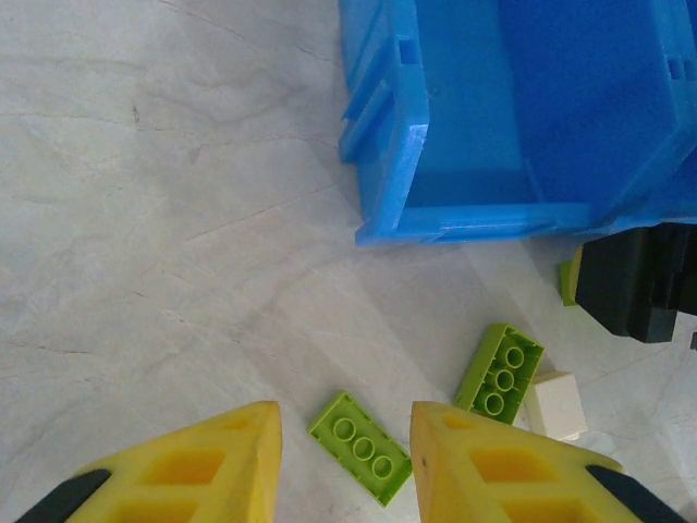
Would a ruler show the green brick located at [374, 458] as wider than 2 centimetres? Return a boolean. true
How far does the green brick located at [374, 458] extend at its longest? Maybe 6.3 centimetres.
